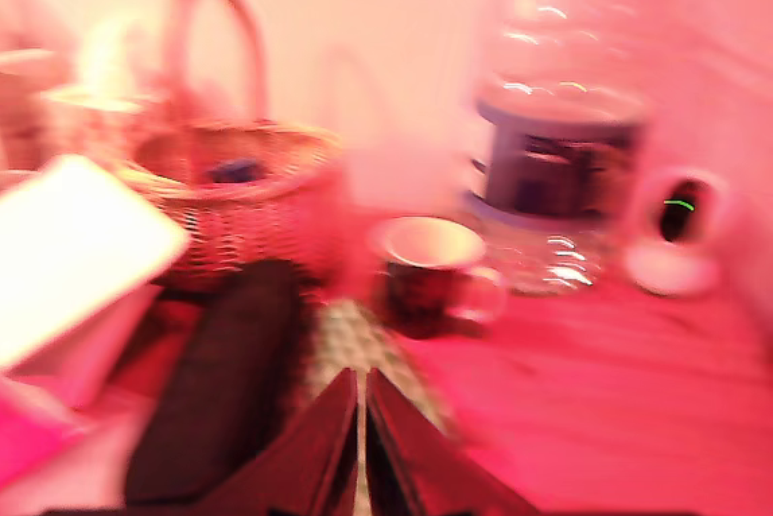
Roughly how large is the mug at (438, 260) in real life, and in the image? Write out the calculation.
Real size: about 9.2 cm
Endpoints: (430, 217), (450, 318)
Size in pixels = sqrt((450 - 430)^2 + (318 - 217)^2) = 103 px
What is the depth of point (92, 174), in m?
0.541
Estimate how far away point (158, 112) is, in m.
0.657
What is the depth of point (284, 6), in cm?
63.5
